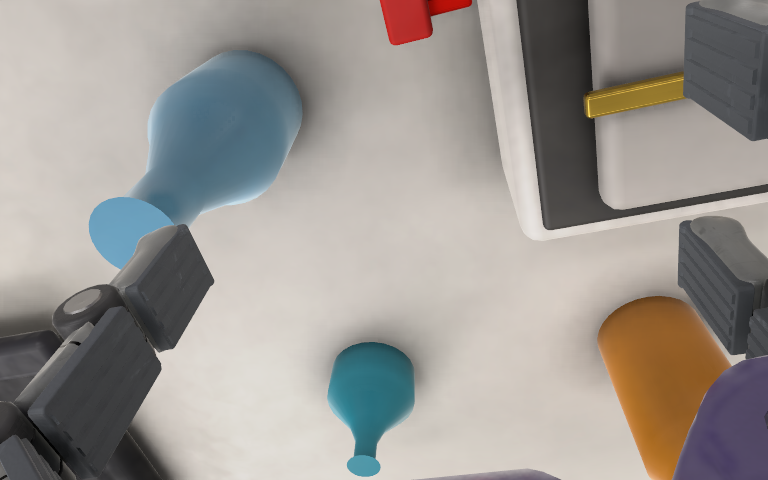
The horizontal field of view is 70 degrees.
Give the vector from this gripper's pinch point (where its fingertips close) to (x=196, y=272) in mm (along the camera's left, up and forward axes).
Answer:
(62, -17, 6)

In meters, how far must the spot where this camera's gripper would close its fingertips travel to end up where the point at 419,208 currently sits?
0.234

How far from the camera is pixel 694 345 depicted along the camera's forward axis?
1.184 feet

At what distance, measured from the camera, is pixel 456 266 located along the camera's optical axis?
40.3 cm

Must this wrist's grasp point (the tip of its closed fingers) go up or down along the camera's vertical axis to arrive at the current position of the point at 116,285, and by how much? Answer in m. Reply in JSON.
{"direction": "down", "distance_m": 0.019}

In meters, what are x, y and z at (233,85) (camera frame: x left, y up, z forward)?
(0.075, 0.077, 0.276)

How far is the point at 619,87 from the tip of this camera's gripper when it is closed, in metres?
0.112

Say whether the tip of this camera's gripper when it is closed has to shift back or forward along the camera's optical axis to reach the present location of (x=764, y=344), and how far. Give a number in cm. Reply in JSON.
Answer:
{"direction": "back", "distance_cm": 3.7}

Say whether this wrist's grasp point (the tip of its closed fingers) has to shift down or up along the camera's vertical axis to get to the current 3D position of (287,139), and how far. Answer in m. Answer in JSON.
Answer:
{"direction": "up", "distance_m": 0.048}

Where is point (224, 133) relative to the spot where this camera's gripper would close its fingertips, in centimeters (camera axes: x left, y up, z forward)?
(8.6, 4.3, 11.5)

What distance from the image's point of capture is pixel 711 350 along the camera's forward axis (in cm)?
36.0

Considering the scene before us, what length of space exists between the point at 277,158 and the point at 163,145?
0.201 ft

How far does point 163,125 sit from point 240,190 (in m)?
0.046

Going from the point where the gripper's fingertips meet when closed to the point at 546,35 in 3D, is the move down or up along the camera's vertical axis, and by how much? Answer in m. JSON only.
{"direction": "up", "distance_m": 0.075}

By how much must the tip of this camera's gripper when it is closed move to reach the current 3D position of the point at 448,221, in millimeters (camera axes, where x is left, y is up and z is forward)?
(-35, 5, 237)

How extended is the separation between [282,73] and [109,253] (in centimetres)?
16.0

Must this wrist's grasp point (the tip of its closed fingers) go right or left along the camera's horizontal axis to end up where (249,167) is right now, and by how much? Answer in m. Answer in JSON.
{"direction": "left", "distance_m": 0.077}

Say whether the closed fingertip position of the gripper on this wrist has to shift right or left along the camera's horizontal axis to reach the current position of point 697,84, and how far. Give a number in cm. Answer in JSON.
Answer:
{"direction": "right", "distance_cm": 5.7}

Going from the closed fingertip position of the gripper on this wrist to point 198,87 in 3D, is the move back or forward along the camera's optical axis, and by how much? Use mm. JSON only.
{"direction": "forward", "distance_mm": 125}

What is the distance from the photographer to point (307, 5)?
31.5 cm
